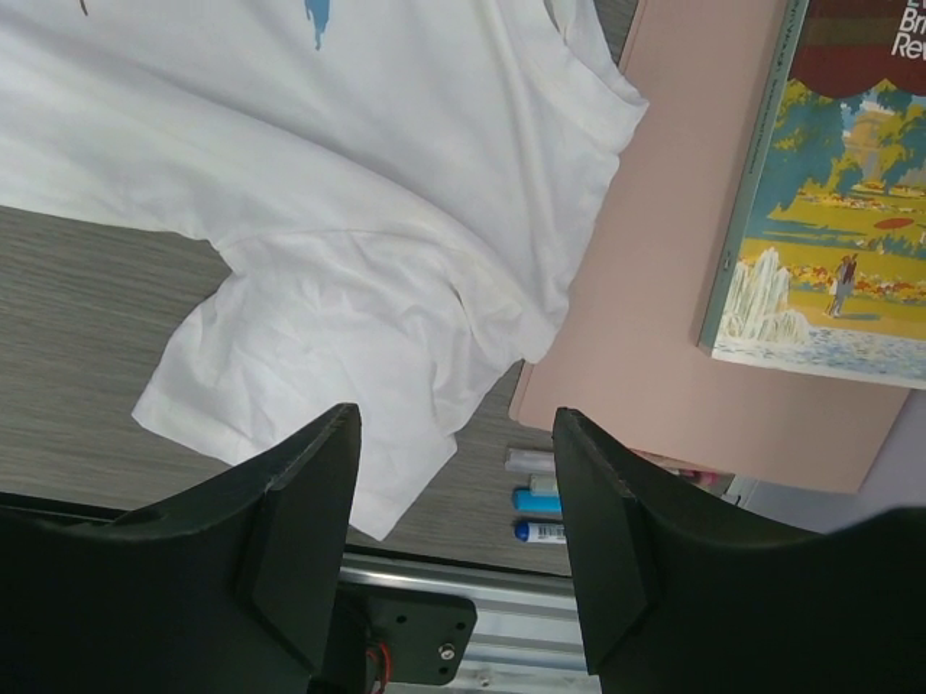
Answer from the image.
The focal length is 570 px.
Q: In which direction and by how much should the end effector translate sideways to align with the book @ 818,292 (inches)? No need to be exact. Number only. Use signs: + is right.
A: 7
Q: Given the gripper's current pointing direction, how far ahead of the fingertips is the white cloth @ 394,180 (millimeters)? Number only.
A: 156
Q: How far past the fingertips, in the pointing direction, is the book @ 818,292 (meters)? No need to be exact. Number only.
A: 0.13
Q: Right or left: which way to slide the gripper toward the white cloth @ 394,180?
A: left
